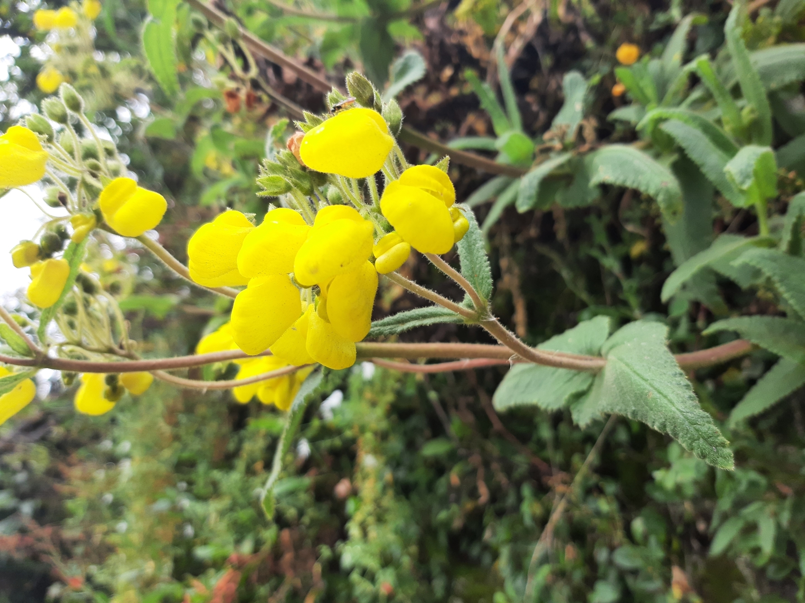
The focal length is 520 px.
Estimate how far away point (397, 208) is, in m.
0.065
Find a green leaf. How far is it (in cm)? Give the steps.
Location: (287, 438)
Endpoints: (263, 509), (315, 370)
Apparent size = √((315 - 263)² + (509 - 370)²) = 148 px
Real size ≈ 3.0 cm
Depth = focal length · real size / apparent size = 520 · 3.0 / 148 = 10.5 cm
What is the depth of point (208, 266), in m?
0.078
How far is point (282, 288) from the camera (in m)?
0.074
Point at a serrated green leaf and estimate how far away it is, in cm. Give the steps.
Location: (656, 392)
Endpoints: (609, 337), (727, 468)
Apparent size = √((727 - 609)² + (468 - 337)²) = 176 px
Real size ≈ 2.8 cm
Depth = focal length · real size / apparent size = 520 · 2.8 / 176 = 8.3 cm
